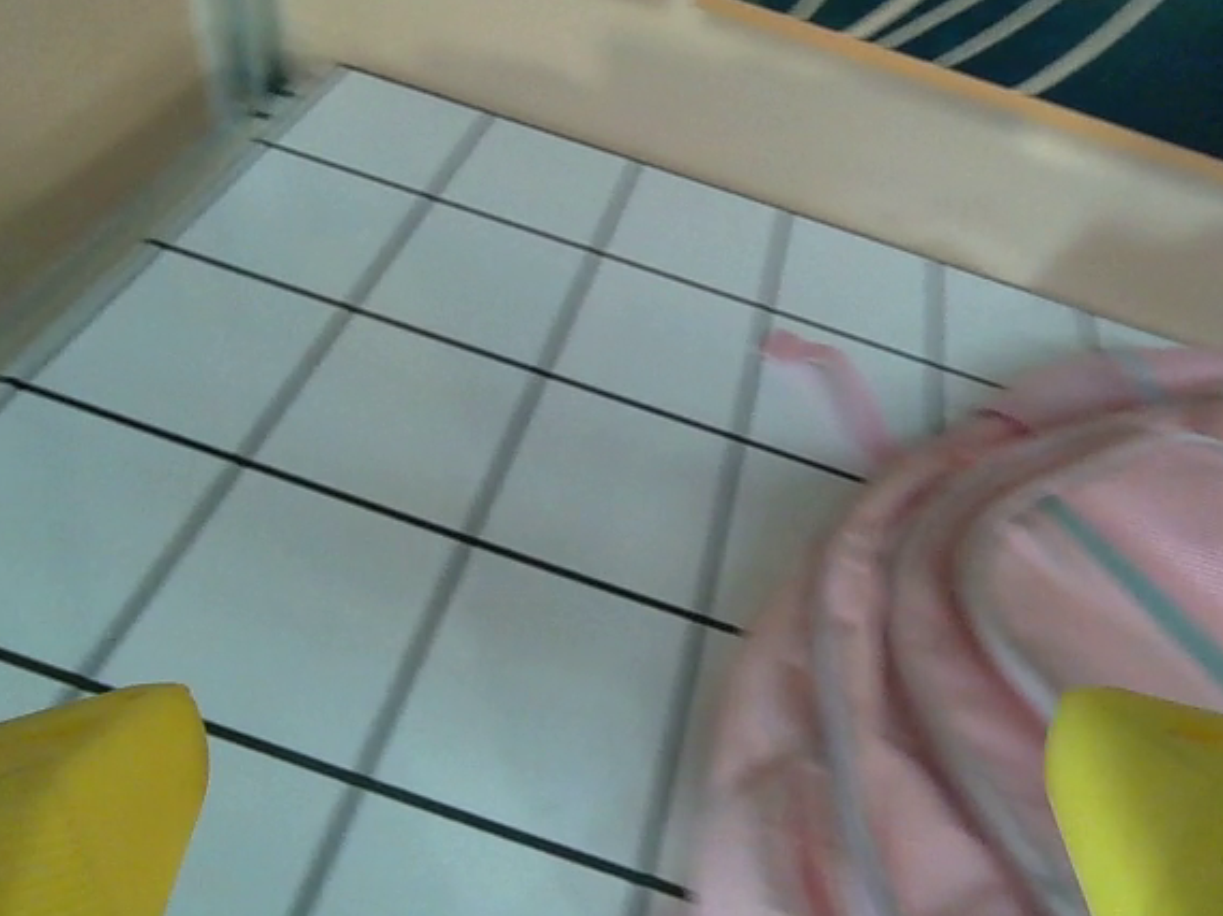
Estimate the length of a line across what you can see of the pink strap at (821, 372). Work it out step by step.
True size ≈ 8.8 cm
Edge pixels: (780, 330), (895, 446)
Size in the image = √((895 - 780)² + (446 - 330)²) = 163 px
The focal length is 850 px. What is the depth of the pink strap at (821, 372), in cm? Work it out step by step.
Distance = focal length × true size / size in the image = 850 × 8.8 / 163 = 45.9 cm
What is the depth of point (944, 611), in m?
0.281
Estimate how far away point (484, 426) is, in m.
0.385
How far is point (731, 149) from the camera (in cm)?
52.2
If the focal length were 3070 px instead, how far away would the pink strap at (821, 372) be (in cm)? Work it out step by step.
Distance = focal length × true size / size in the image = 3070 × 8.8 / 163 = 165.7 cm
